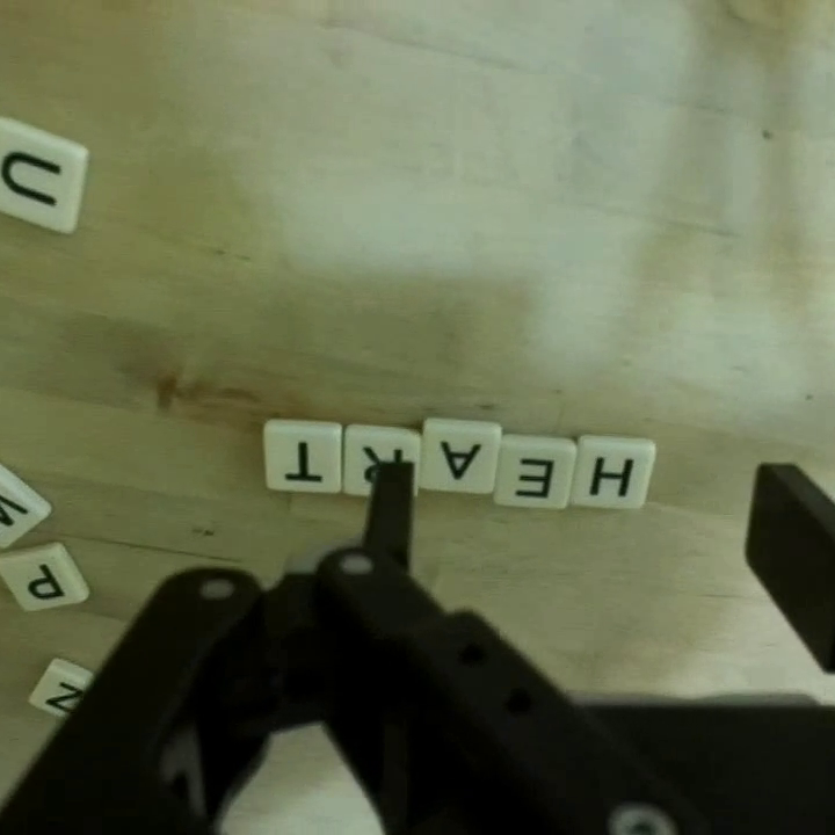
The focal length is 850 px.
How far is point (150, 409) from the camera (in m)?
0.205
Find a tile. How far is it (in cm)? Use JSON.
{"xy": [33, 178], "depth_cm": 17.2}
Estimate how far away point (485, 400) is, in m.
0.202
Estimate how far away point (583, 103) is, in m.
0.167
